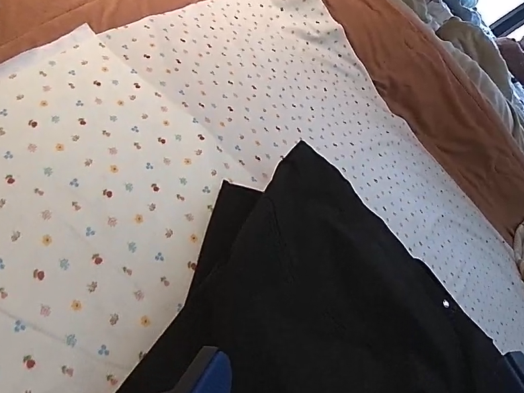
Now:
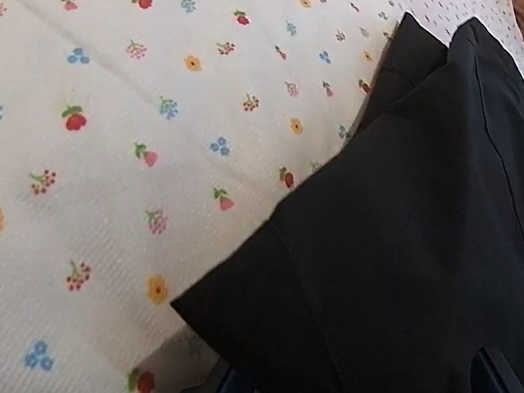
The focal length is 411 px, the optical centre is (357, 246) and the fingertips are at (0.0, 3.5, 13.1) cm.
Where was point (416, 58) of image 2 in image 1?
[231, 221]
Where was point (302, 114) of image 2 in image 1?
[148, 310]
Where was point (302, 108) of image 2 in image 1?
[147, 305]
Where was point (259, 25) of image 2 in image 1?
[109, 258]
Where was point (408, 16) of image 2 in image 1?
[225, 183]
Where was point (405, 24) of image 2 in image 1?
[222, 193]
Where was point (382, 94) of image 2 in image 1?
[203, 268]
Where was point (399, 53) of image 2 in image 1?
[218, 221]
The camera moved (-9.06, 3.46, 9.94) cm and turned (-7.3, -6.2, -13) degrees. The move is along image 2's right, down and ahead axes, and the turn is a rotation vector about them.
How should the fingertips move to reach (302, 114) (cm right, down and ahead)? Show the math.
Match in image 1: (148, 310)
Lens distortion: too large to triangulate
Depth: about 15.8 cm
Right of the camera: about -2.2 cm
Down from the camera: about -5.3 cm
From the fingertips = (right, down, depth) - fingertips = (-2.2, -5.3, 15.8) - (0.0, 3.5, 13.1) = (-2.2, -8.8, 2.7) cm
Between the fingers? no
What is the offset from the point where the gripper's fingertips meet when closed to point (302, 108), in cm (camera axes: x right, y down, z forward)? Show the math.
Match in image 1: (147, 305)
Lens distortion: too large to triangulate
Depth: about 15.8 cm
Right of the camera: about -2.2 cm
Down from the camera: about -5.6 cm
From the fingertips = (right, down, depth) - fingertips = (-2.2, -5.6, 15.8) - (0.0, 3.5, 13.1) = (-2.2, -9.1, 2.7) cm
Between the fingers? no
